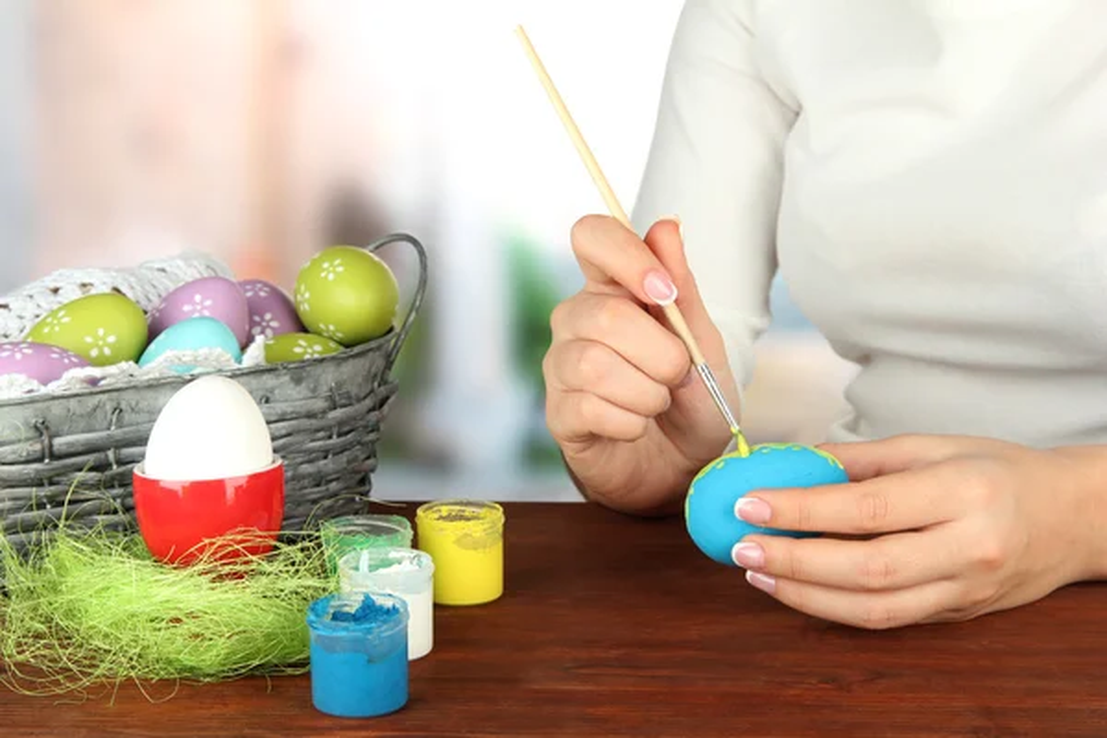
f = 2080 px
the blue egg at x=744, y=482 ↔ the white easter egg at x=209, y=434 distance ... 187 millimeters
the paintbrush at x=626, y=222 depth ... 784 millimeters
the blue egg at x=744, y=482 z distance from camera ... 730 millimeters
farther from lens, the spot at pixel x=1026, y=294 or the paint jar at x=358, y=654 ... the spot at pixel x=1026, y=294
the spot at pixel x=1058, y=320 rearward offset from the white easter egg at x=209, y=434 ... 148 millimeters
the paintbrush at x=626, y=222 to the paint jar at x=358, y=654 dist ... 215 millimeters
